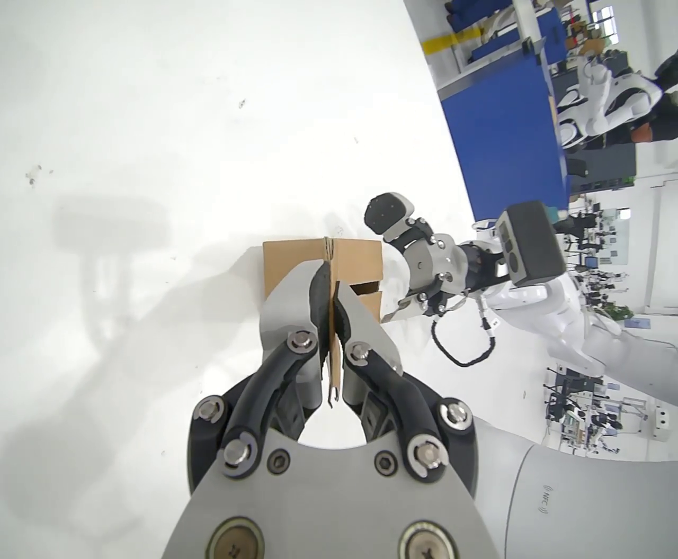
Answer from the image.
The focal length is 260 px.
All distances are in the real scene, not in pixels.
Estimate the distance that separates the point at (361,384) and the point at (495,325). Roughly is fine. I'd say 0.32 metres.
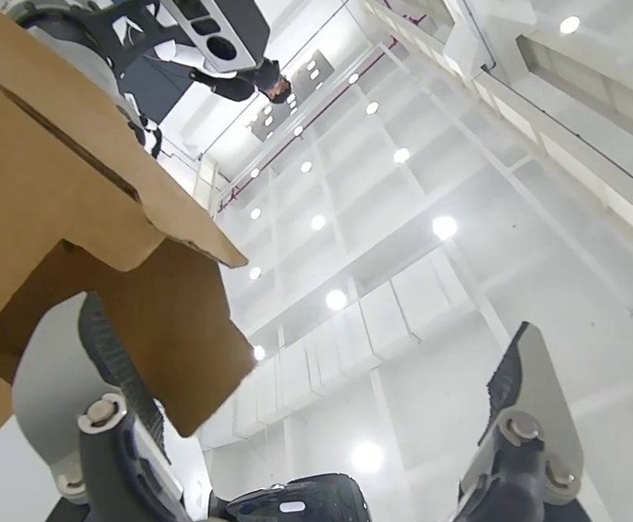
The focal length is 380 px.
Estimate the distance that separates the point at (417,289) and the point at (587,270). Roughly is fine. I'd say 2.09 metres.
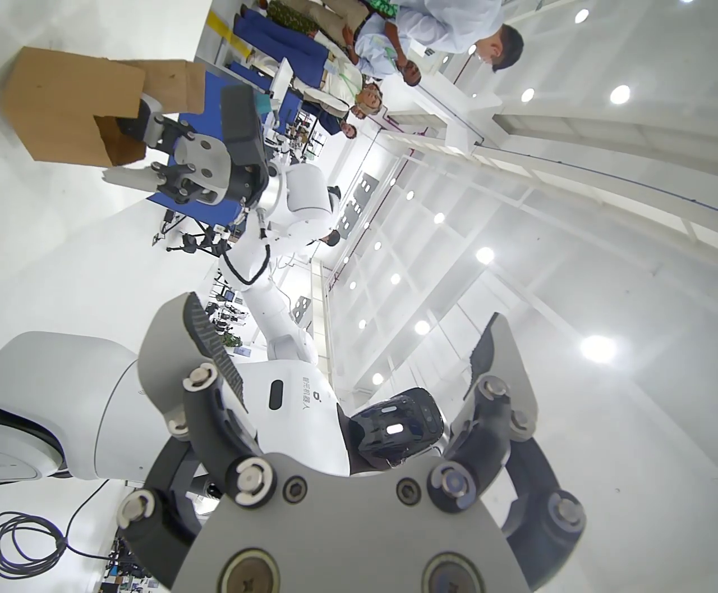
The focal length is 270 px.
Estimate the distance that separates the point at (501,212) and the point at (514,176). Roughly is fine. I'd say 0.75 metres.
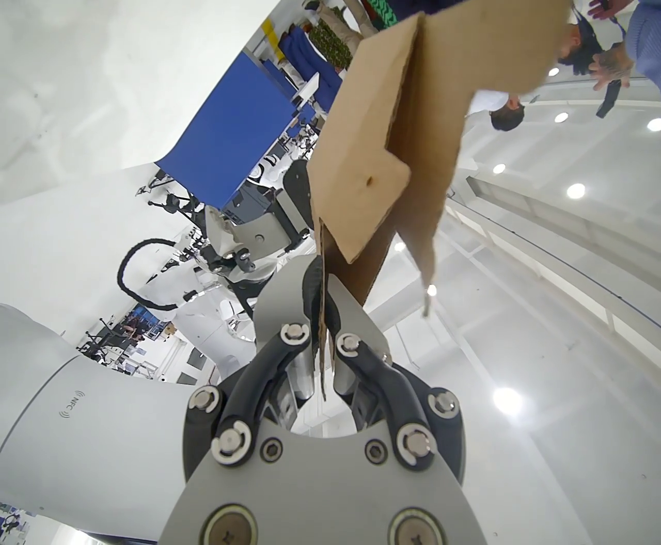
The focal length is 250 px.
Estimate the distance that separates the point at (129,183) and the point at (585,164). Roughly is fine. I'd say 6.26 metres.
